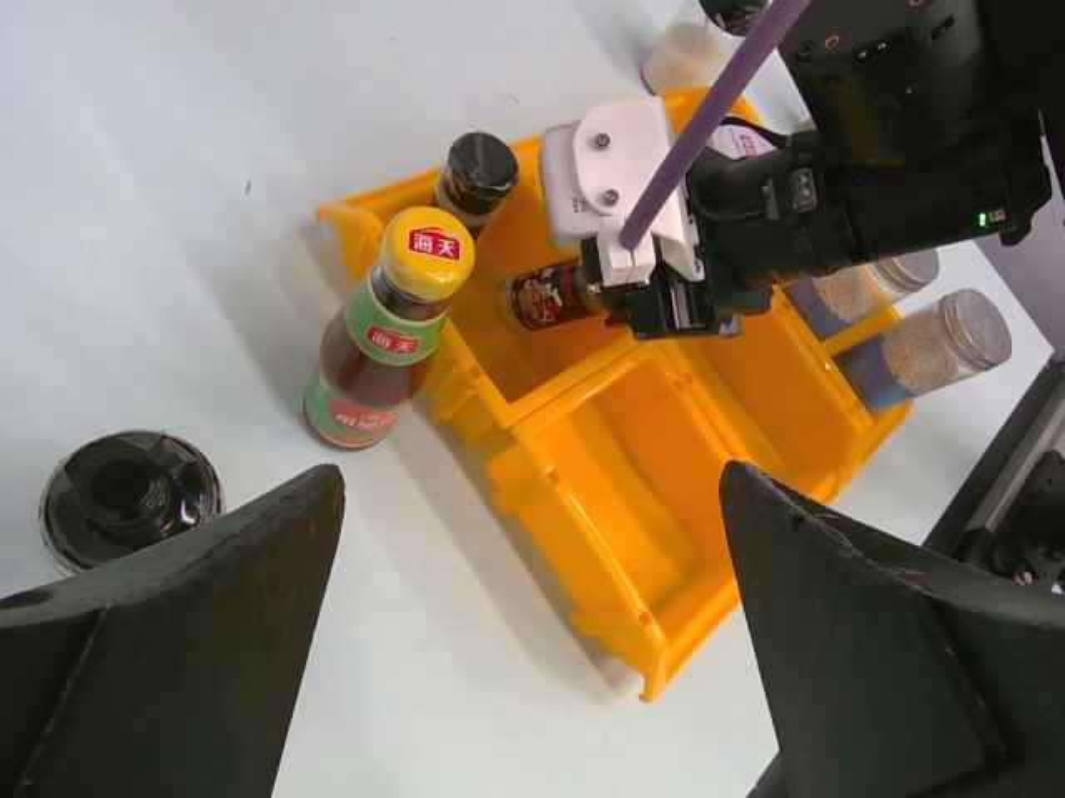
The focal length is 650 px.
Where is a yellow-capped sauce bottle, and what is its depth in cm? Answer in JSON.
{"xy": [378, 344], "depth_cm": 27.0}
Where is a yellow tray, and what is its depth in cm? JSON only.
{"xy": [623, 428], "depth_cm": 45.5}
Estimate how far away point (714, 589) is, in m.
0.42
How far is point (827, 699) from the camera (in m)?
0.10
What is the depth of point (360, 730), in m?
0.34
